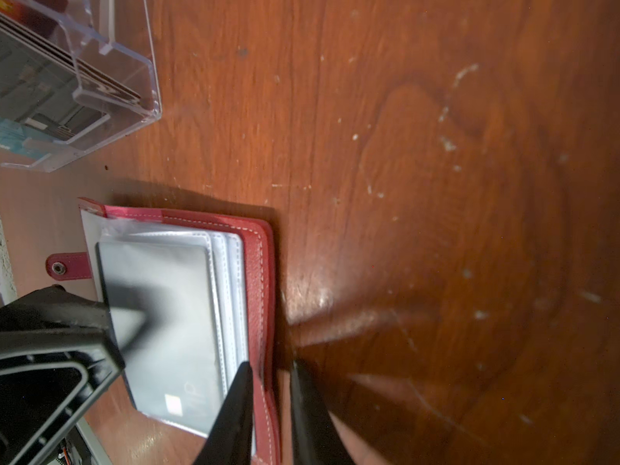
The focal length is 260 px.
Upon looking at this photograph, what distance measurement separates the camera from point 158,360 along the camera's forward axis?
0.110 metres

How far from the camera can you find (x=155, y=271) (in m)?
0.098

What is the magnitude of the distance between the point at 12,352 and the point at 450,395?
5.71 inches

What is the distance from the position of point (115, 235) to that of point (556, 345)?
0.471 feet

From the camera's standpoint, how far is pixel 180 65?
3.89 inches

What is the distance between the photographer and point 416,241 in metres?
0.070

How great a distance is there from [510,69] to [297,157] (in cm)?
5.0

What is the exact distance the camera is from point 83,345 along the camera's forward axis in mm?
87

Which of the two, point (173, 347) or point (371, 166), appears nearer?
point (371, 166)

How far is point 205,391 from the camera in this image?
109 mm

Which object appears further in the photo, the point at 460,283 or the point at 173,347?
the point at 173,347

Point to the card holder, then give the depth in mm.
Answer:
(257, 258), 90 mm

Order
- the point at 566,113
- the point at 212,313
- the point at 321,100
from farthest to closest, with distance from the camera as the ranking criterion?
1. the point at 212,313
2. the point at 321,100
3. the point at 566,113

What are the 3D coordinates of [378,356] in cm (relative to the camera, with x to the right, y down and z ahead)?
(1.9, 3.4, 8.1)

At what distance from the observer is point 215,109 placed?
0.308 ft

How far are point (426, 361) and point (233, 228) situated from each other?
0.068 meters

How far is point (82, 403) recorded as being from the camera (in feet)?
0.303

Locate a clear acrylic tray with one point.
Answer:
(150, 92)

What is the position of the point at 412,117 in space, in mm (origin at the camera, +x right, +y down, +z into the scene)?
(23, -25, 65)

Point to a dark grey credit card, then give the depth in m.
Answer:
[173, 297], 0.099 m
